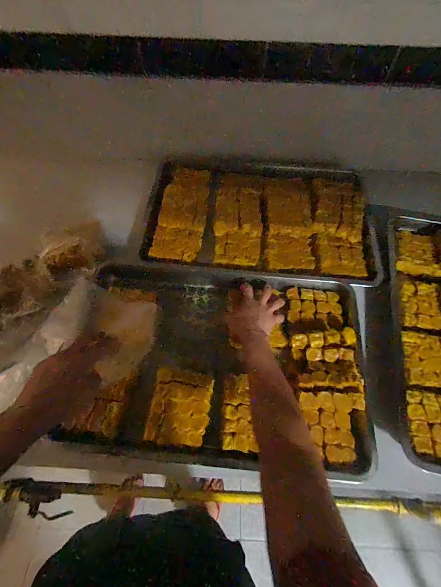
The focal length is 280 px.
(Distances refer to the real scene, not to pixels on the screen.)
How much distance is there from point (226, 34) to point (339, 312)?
2.331 feet

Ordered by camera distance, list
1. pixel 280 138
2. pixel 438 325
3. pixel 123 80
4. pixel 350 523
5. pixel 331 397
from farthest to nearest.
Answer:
pixel 350 523, pixel 280 138, pixel 123 80, pixel 438 325, pixel 331 397

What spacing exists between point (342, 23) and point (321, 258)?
51.9 cm

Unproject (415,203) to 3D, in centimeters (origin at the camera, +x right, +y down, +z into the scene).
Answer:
(51.2, -23.6, 73.2)

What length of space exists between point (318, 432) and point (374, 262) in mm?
437

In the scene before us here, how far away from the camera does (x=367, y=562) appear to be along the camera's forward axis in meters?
1.15

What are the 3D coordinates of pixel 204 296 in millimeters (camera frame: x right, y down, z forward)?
(-38, 7, 667)

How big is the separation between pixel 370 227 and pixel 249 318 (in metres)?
0.42

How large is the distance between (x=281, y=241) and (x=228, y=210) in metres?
0.16

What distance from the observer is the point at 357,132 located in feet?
2.40

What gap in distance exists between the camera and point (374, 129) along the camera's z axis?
2.343ft

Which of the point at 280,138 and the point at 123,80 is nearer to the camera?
the point at 123,80

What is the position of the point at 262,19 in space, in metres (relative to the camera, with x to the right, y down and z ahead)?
(0.097, -0.641, 0.653)

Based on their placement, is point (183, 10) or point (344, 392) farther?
point (183, 10)

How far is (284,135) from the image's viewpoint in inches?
31.55

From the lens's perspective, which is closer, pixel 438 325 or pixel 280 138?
pixel 438 325

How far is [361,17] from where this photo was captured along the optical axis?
1.981 ft

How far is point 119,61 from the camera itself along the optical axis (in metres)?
0.66

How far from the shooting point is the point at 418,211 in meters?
0.73

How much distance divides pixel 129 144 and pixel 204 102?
0.778ft

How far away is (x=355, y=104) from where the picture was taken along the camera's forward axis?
2.320 ft

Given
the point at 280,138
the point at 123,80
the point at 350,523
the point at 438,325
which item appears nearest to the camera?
the point at 438,325

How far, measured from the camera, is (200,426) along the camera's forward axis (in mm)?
509
